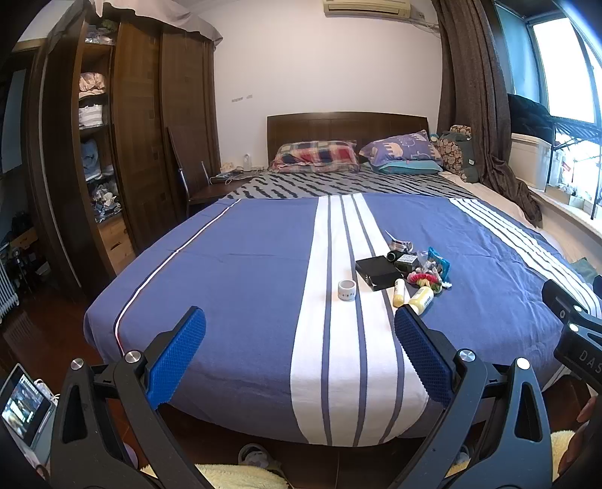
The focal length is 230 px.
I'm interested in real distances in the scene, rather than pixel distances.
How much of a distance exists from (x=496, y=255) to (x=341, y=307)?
0.503 m

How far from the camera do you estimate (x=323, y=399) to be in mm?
267

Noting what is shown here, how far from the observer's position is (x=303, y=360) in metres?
0.297

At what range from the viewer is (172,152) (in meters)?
1.433

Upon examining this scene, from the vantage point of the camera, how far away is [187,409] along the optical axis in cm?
33.3

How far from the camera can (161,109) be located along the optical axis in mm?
1251

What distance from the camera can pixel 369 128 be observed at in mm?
1790

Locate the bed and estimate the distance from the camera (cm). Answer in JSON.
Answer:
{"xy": [240, 271], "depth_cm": 51.6}

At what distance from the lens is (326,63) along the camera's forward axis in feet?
5.334

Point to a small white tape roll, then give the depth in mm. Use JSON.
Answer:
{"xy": [346, 289], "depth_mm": 395}

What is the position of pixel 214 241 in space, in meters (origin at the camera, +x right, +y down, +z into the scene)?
(-0.266, -0.004, 0.667)

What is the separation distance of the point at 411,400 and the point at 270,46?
2.517 metres

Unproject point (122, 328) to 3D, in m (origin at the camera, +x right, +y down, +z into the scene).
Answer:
(-0.373, 0.179, 0.349)

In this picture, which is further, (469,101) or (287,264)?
(469,101)

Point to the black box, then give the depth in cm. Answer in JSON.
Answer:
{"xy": [378, 272], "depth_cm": 43.9}

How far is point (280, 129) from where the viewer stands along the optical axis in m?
1.903

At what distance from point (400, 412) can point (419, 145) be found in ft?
6.007

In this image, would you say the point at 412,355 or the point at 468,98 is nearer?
the point at 412,355

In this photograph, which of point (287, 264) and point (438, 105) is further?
point (438, 105)

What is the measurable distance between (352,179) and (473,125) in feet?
3.522
